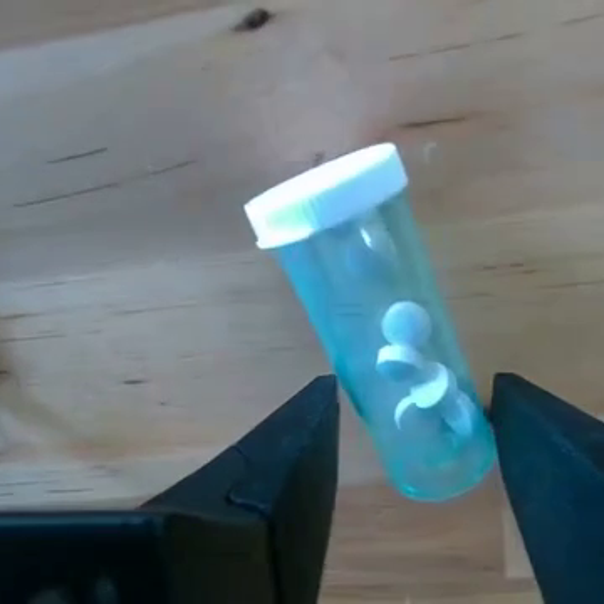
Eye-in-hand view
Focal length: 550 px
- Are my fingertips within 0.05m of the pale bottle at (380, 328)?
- yes
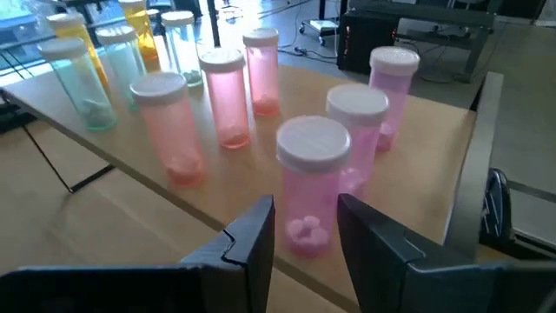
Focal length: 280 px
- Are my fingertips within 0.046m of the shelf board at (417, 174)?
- no
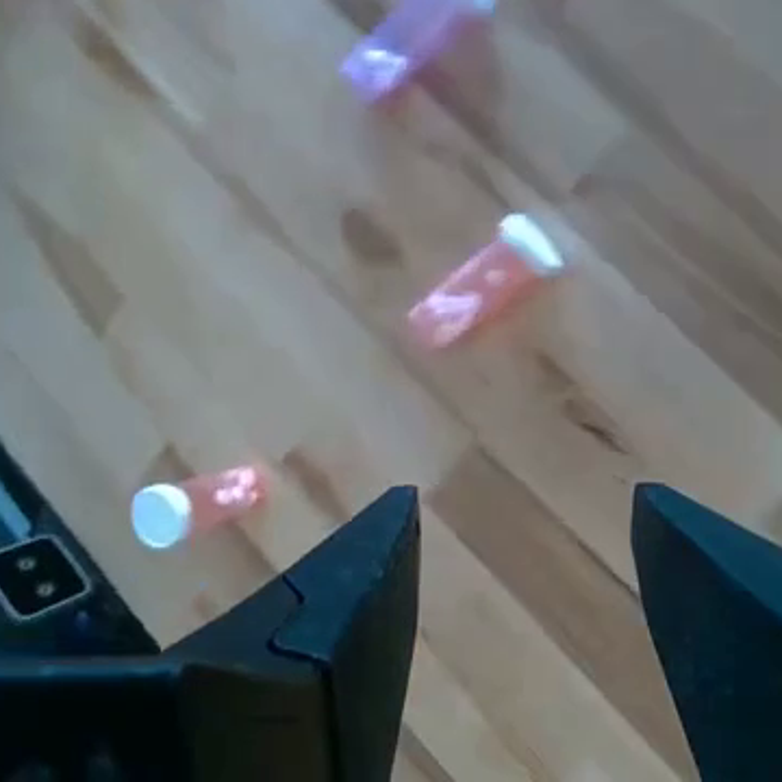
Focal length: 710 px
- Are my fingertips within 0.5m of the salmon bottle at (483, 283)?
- yes
